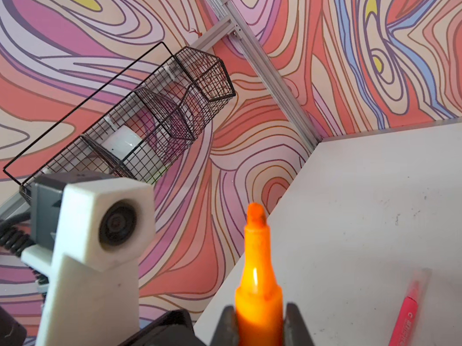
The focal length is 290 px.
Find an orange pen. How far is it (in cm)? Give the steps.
Location: (260, 291)
Endpoints: (235, 310), (282, 309)
Apparent span = √((282 - 235)² + (310 - 309)²) = 47 px
Real span ≈ 1.5 cm
Depth = focal length · real span / apparent span = 290 · 1.5 / 47 = 9.3 cm
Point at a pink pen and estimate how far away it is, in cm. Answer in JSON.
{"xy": [402, 333], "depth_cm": 32.5}
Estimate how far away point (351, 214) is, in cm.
51.9
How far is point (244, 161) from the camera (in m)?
0.735
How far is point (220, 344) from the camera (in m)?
0.076
